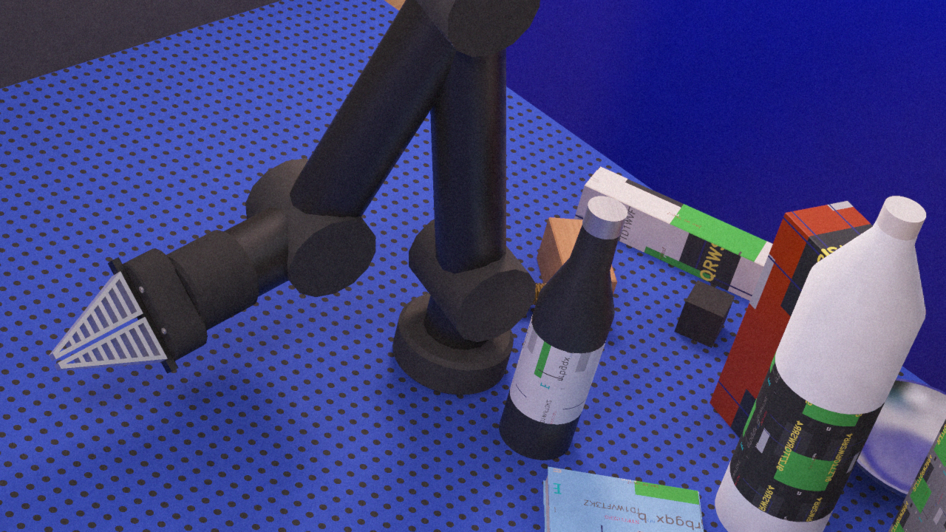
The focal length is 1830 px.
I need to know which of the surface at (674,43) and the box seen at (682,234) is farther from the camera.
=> The surface at (674,43).
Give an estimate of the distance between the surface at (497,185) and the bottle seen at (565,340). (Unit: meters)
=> The distance is about 0.13 metres.
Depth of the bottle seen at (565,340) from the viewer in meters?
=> I'd say 1.38 metres.
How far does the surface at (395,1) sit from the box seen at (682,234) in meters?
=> It comes to 1.63 metres.
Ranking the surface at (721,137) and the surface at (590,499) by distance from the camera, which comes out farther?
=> Farther: the surface at (721,137)
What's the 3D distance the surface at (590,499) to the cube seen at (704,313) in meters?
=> 0.26 metres
